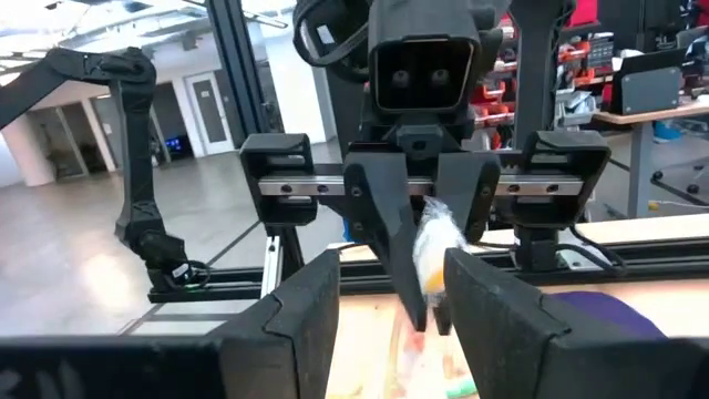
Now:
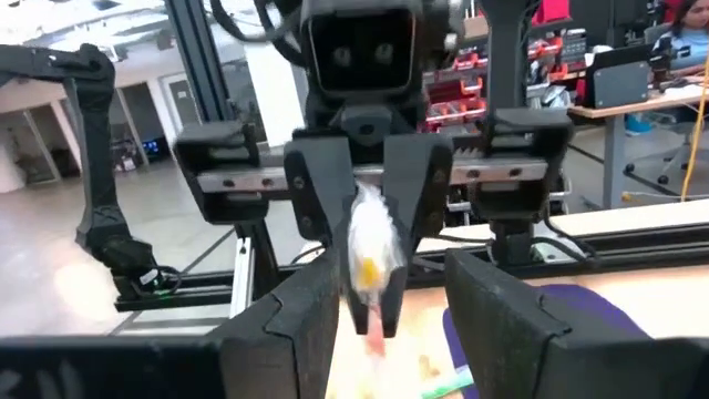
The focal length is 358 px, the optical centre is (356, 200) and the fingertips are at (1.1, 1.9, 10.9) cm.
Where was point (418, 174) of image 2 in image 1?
[467, 189]
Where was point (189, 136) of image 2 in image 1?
[254, 146]
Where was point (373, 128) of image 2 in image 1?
[425, 144]
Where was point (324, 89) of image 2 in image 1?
[380, 106]
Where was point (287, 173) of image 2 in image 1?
[345, 183]
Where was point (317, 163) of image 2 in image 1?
[376, 176]
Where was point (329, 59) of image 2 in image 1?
[389, 80]
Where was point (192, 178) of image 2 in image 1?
[254, 183]
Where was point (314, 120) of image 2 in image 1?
[368, 133]
